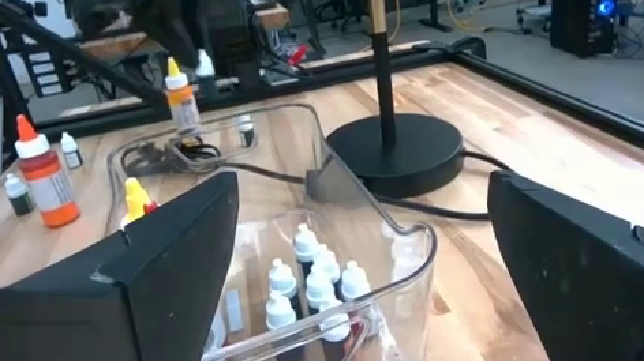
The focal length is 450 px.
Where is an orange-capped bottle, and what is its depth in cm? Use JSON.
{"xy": [41, 169], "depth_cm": 43.8}
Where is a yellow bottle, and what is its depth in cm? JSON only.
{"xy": [180, 96], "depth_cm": 59.6}
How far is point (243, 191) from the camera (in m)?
0.47
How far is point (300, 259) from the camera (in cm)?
31.5
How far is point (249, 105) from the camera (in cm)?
73.5
